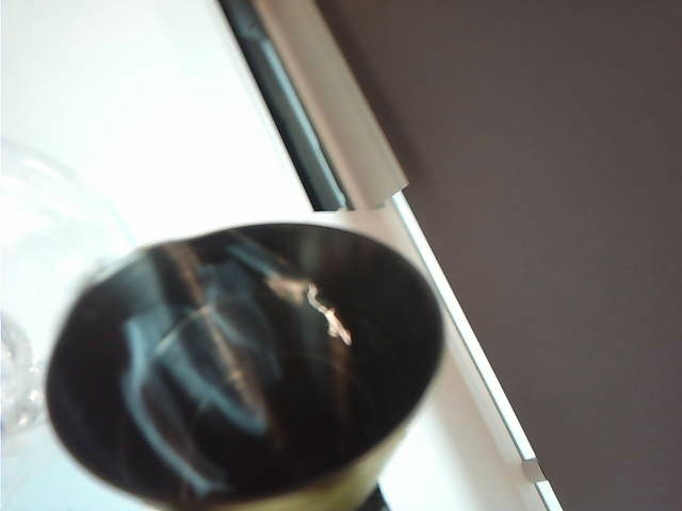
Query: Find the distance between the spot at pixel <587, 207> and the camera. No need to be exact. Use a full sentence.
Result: Measured from the camera, the spot at pixel <587, 207> is 0.42 m away.
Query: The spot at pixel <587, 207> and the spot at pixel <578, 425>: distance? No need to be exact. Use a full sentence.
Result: The Euclidean distance from the spot at pixel <587, 207> to the spot at pixel <578, 425> measures 0.20 m.
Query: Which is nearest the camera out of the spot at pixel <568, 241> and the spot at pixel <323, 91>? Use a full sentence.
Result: Between the spot at pixel <568, 241> and the spot at pixel <323, 91>, the one more in the foreground is the spot at pixel <568, 241>.
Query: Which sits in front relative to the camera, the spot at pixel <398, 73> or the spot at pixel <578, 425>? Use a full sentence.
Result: Of the two, the spot at pixel <398, 73> and the spot at pixel <578, 425>, the one nearest the camera is the spot at pixel <578, 425>.
